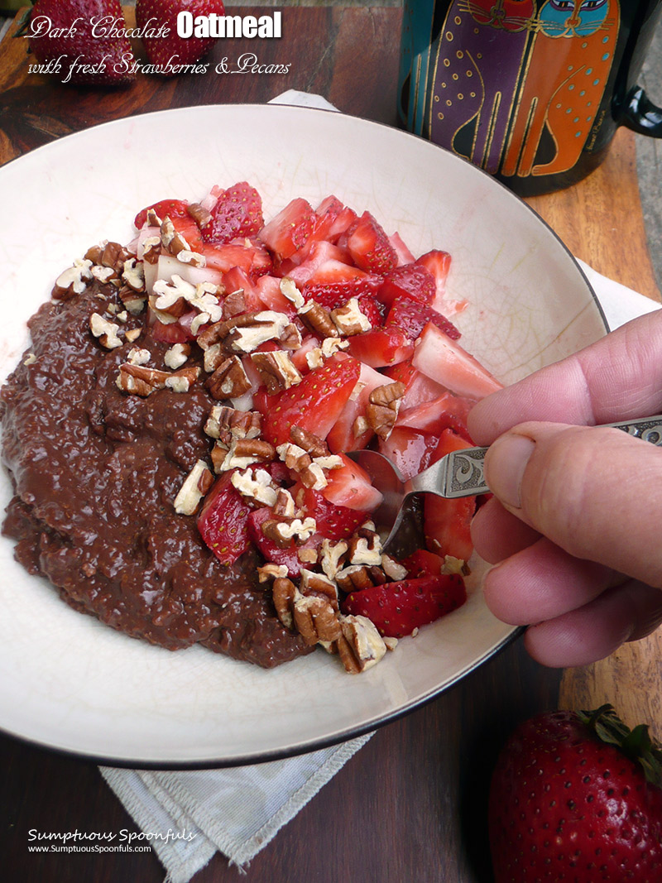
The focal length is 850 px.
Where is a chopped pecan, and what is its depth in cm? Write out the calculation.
Pixel: (359, 644)
Endpoints: (356, 616), (364, 670)
Apparent size = sqrt((364 - 356)^2 + (670 - 616)^2) = 55 px
True size ≈ 1.1 cm
Distance from the camera = focal length * true size / apparent size = 850 * 1.1 / 55 = 17.0 cm
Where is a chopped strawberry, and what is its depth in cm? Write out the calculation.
Pixel: (448, 511)
Endpoints: (448, 429), (450, 554)
Apparent size = sqrt((450 - 448)^2 + (554 - 429)^2) = 125 px
True size ≈ 2.8 cm
Distance from the camera = focal length * true size / apparent size = 850 * 2.8 / 125 = 19.0 cm
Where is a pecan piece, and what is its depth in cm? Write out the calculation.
Pixel: (384, 408)
Endpoints: (375, 434), (396, 381)
Apparent size = sqrt((396 - 375)^2 + (434 - 381)^2) = 57 px
True size ≈ 1.3 cm
Distance from the camera = focal length * true size / apparent size = 850 * 1.3 / 57 = 19.4 cm
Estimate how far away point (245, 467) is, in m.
0.192
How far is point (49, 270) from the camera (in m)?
0.230
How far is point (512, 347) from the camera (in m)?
0.212
